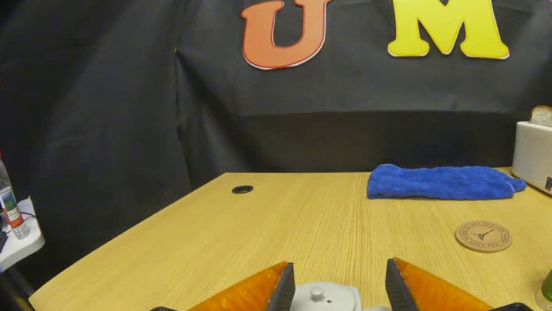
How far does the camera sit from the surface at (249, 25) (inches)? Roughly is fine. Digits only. 28
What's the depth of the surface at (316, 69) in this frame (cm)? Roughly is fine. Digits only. 64
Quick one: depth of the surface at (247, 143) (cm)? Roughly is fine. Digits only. 77
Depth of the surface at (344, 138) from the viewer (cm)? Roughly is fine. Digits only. 63
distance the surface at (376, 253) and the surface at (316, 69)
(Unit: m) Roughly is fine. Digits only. 0.55
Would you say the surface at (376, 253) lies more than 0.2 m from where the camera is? Yep.
